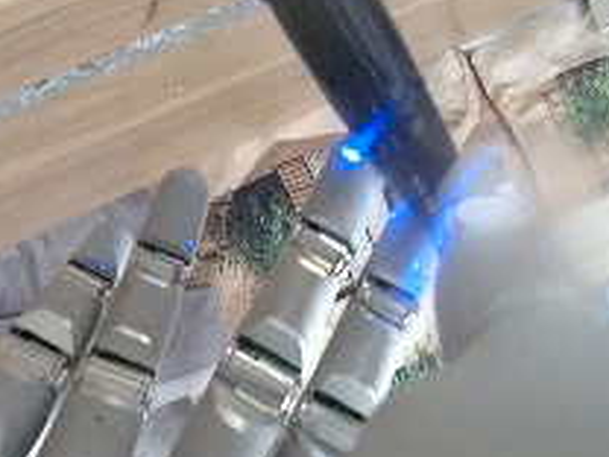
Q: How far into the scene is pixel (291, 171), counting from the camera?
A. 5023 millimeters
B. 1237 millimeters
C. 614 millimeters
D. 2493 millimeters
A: C
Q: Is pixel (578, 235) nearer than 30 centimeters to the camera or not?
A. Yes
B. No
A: B
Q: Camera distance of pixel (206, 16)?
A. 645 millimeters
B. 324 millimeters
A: B
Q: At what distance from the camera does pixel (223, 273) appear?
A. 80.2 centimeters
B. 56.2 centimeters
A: B
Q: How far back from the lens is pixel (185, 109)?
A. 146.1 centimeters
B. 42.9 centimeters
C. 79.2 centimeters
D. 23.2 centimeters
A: B
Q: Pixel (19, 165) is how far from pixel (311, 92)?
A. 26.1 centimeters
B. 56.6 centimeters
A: A
